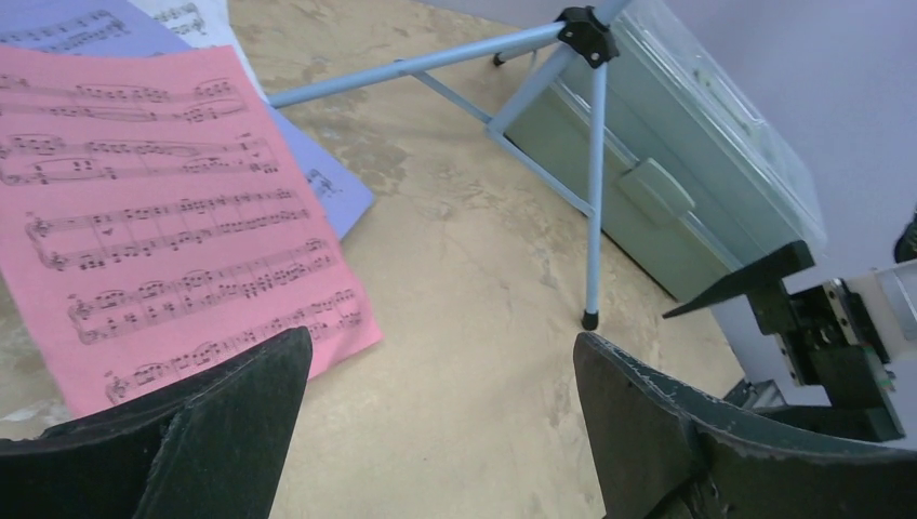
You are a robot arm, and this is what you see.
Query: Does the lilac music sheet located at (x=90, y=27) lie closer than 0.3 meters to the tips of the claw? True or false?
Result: false
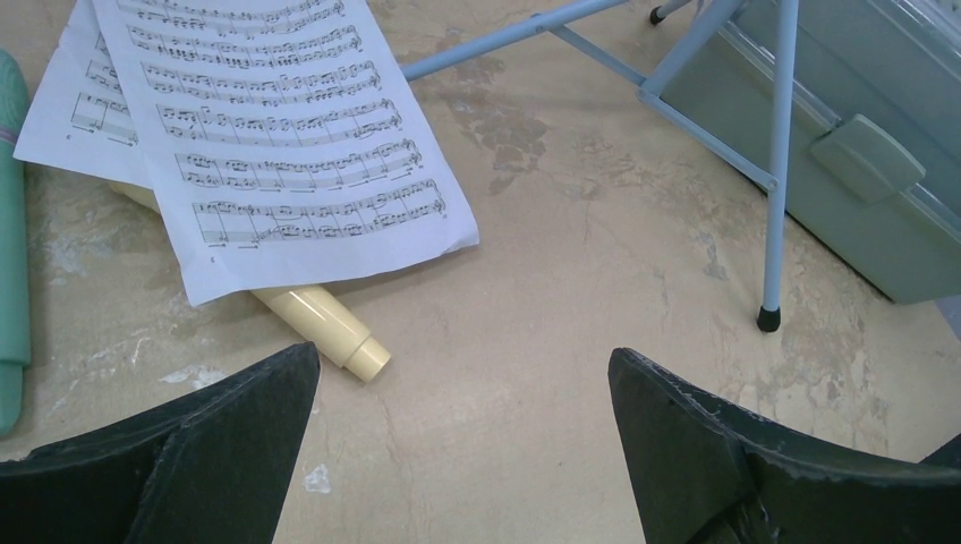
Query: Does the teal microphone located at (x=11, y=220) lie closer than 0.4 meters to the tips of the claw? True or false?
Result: true
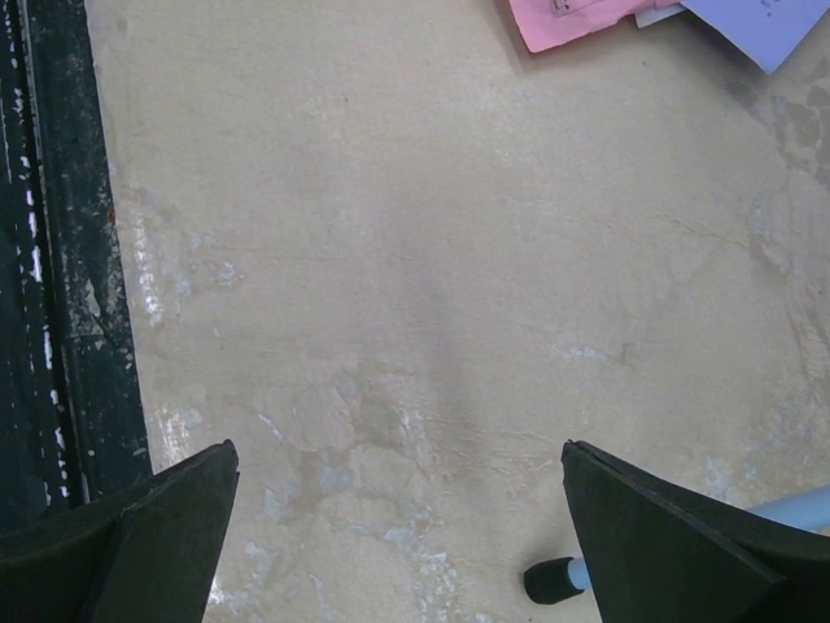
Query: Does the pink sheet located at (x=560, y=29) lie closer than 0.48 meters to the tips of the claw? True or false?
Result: true
